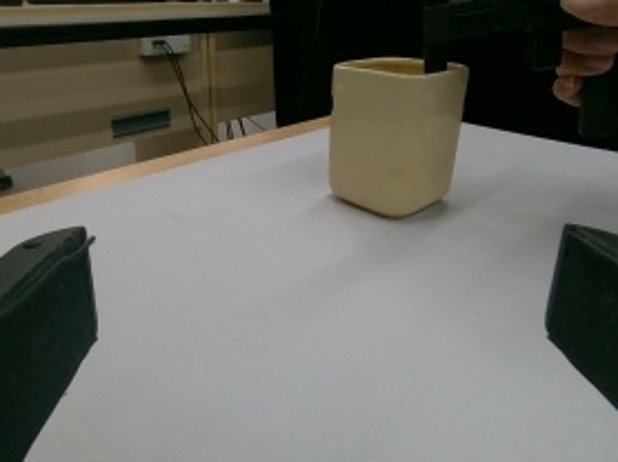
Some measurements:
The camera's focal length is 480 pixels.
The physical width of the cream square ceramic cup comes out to 94 millimetres.
